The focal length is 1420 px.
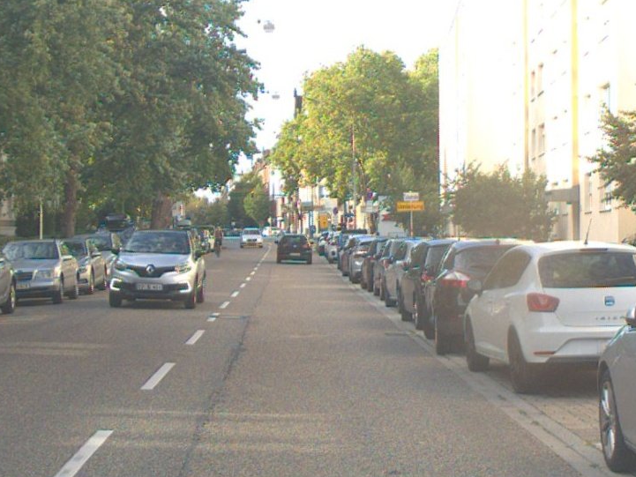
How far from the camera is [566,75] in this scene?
188 feet

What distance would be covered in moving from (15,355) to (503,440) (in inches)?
328

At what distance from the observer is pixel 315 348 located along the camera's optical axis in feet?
64.4

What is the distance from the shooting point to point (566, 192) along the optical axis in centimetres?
5405

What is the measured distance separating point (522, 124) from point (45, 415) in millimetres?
65269

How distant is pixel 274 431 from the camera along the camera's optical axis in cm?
1118

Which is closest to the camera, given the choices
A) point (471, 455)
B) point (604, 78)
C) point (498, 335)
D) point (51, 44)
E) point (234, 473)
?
point (234, 473)

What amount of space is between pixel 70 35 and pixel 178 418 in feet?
107

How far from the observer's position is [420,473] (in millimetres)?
9291

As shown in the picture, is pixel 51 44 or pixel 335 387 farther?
pixel 51 44

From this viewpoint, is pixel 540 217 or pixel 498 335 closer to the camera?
pixel 498 335

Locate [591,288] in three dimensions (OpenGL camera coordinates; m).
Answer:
(2.64, -0.46, -13.70)

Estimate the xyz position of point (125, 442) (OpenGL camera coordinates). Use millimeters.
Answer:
(-1404, -1419, -10468)

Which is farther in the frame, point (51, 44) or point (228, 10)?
point (228, 10)

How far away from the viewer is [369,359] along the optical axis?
17.9 metres

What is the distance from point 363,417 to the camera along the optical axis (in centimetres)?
1207

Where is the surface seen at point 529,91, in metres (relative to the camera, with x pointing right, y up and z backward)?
(10.60, 7.01, -71.03)

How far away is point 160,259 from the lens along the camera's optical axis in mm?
29262

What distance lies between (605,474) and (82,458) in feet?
11.5

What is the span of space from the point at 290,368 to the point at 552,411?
4.61 m

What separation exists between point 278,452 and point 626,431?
2.44m

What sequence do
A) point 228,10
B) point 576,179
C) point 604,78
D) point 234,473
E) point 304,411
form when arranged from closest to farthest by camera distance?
point 234,473
point 304,411
point 604,78
point 576,179
point 228,10

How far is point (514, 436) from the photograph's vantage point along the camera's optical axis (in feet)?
36.0
